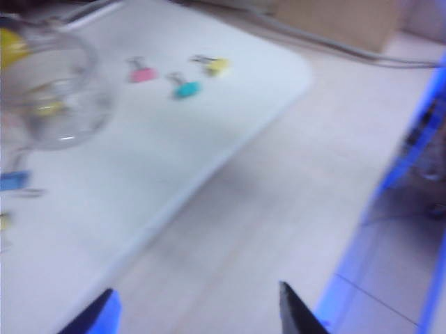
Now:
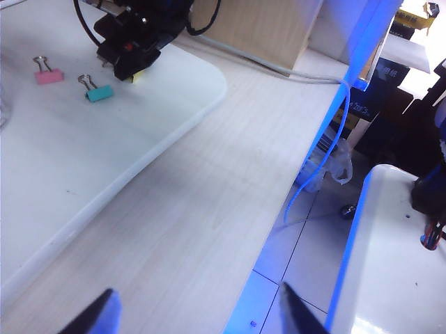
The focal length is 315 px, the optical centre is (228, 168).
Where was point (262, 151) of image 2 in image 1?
[348, 143]
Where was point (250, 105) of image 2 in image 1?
[333, 95]
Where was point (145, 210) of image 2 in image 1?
[229, 202]
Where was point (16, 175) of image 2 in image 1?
[118, 166]
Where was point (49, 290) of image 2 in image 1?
[146, 272]
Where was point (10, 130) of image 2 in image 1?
[112, 125]
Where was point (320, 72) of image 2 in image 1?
[414, 55]
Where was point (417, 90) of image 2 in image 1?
out of view
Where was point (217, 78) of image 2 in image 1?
[300, 69]
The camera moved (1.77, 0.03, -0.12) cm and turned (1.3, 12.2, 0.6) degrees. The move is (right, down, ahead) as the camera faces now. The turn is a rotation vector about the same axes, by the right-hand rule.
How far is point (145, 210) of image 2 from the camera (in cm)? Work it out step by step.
Same point in image 1: (229, 202)
Lens distortion: small
Corrected for the turn = (229, 202) rotated by (-1.3, -12.2, -0.6) degrees = (161, 210)
Disparity in x = 161 - 145 = 16 px
Pixels from centre = 161 - 228 = -67 px
Depth = (focal length * move right - pixels from centre * move ahead) / disparity = (315 * 1.77 - (-67) * (-0.12)) / 16 = (557.55 - 8.04) / 16 = 549.51 / 16 = 34.3 cm
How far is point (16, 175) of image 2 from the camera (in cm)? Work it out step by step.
Same point in image 1: (118, 166)
Lens distortion: small
Corrected for the turn = (118, 166) rotated by (-1.3, -12.2, -0.6) degrees = (35, 175)
Disparity in x = 35 - 16 = 19 px
Pixels from centre = 35 - 228 = -193 px
Depth = (focal length * move right - pixels from centre * move ahead) / disparity = (315 * 1.77 - (-193) * (-0.12)) / 19 = (557.55 - 23.16) / 19 = 534.39 / 19 = 28.1 cm
